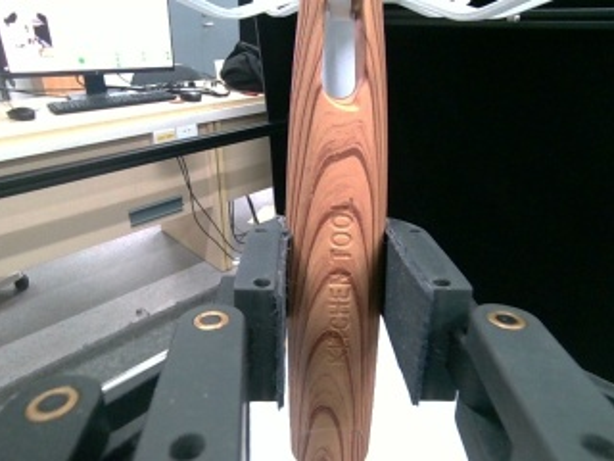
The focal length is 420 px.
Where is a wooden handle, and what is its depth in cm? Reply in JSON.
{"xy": [338, 125], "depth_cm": 9.3}
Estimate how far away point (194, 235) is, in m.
1.879
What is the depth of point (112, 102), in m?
1.469
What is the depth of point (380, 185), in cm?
9.8
